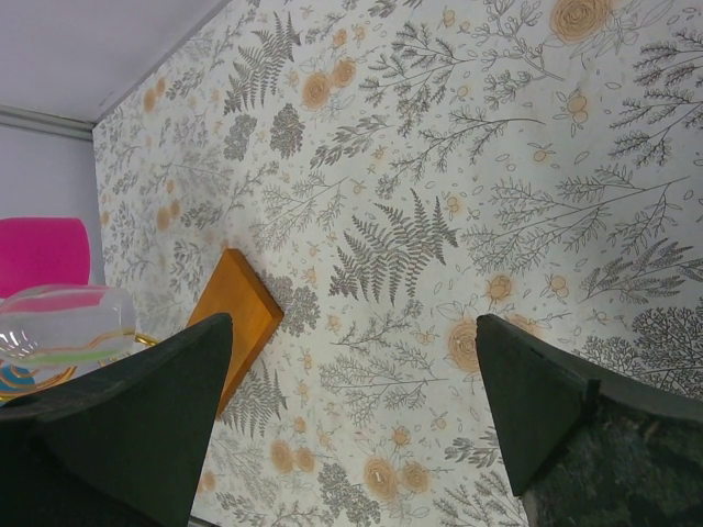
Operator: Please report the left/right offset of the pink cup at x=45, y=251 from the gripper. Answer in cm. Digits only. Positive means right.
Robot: -28.7
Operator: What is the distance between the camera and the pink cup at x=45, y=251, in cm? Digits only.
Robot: 39.4
